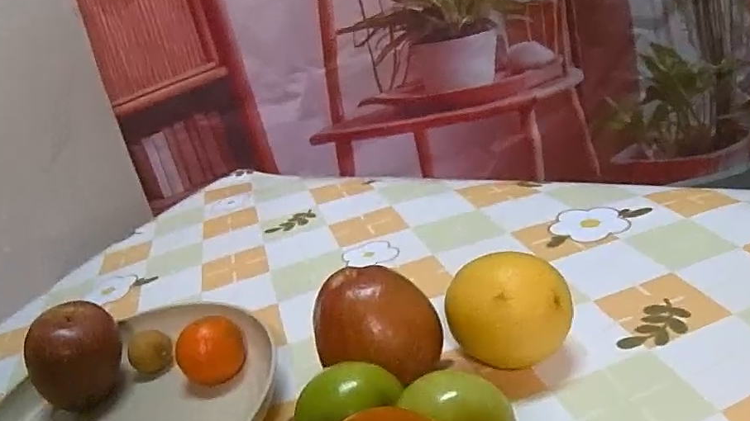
Would pushing the round yellow citrus to the right, as seen from the camera, move it toward the small brown fruit seen at (149, 350)?
No.
Which way does the dark red apple seen at (70, 355) slide in the picture if it's pulled away from the round yellow citrus, left or right?
Left.
If the aim is to nudge the red-brown apple seen at (377, 321) so it ends up further from the dark red apple seen at (70, 355), should the gripper contact the red-brown apple seen at (377, 321) on its right or left side from the camera's perspective?
Left.
After an up-down flip of the picture, where would the small orange mandarin seen at (209, 350) sit relative to the red-brown apple seen at (377, 321): left or right?
Left.
